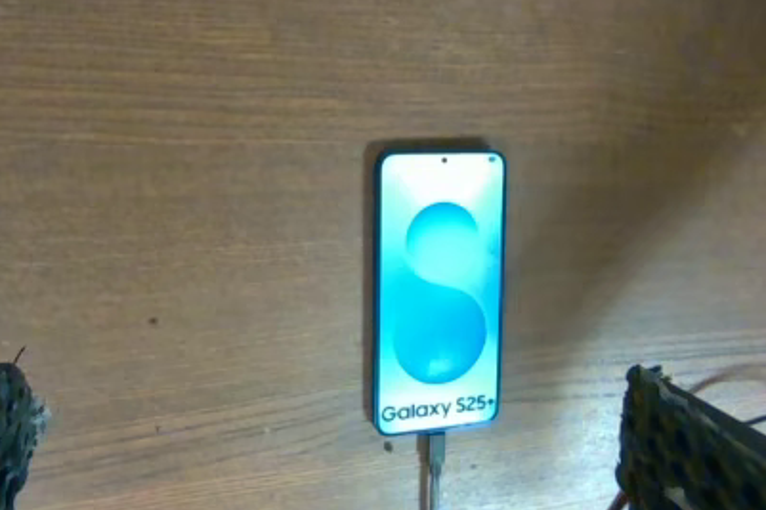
[request] With 50 cm more along my pointing direction, would I still be short of the phone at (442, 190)? Write 1 for yes and 0 for no.
[reply] 0
[request] The phone, left or right of the fingertips, and how much? (in cm) Round it.
[reply] right: 6 cm
